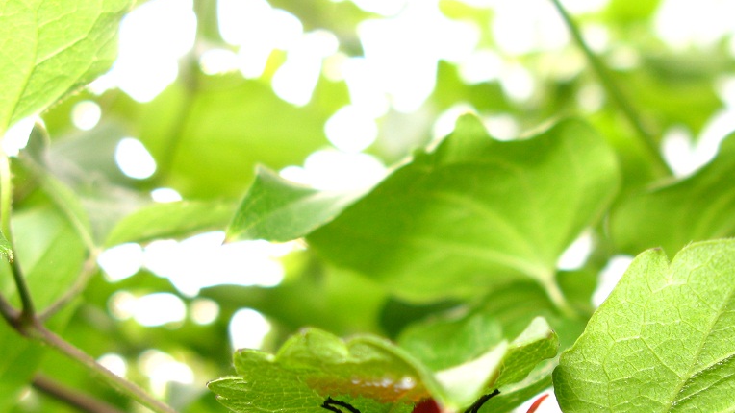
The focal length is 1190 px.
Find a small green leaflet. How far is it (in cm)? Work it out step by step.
Pixel: (366, 377)
Edge pixels: (215, 392), (553, 354)
Apparent span = sqrt((553 - 215)**2 + (392 - 354)**2) = 340 px
True span ~ 4.0 cm
Depth = focal length * true span / apparent span = 1190 * 4.0 / 340 = 14.0 cm
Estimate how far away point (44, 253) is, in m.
0.213
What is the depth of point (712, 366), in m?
0.151
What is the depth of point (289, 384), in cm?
14.6
